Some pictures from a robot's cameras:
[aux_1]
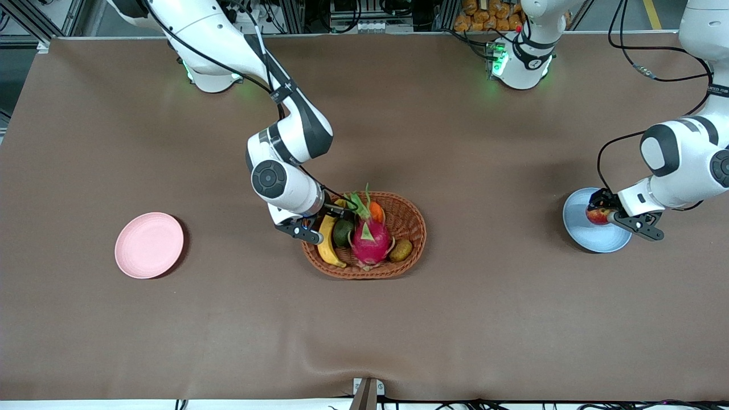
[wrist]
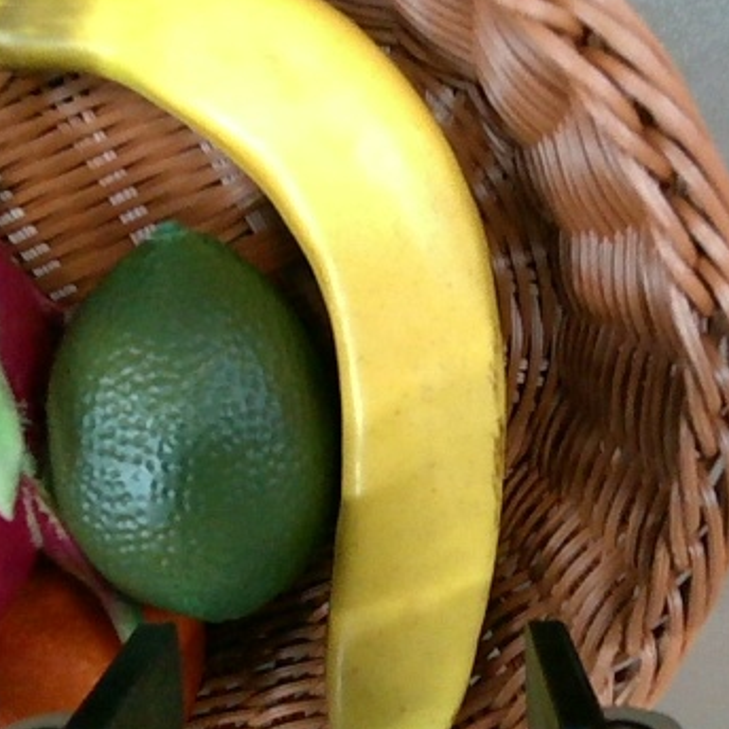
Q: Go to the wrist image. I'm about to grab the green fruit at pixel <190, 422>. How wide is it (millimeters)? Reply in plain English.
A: 72 millimetres, roughly.
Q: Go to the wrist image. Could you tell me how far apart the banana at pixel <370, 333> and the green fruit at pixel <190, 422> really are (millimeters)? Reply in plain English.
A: Close to 39 millimetres.
